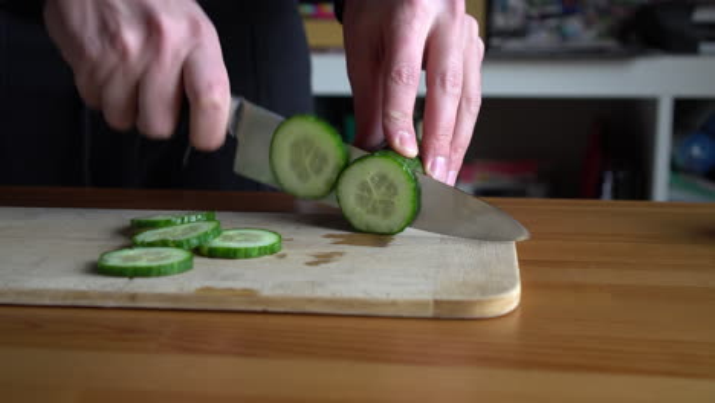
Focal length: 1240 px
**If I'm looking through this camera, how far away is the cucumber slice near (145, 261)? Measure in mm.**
~641 mm

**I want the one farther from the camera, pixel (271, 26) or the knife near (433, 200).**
pixel (271, 26)

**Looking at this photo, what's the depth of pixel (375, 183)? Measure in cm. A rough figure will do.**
~72 cm

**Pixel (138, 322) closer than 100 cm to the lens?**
yes

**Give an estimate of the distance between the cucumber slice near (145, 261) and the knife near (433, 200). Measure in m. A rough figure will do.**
~0.17 m

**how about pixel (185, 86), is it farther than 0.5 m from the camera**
yes

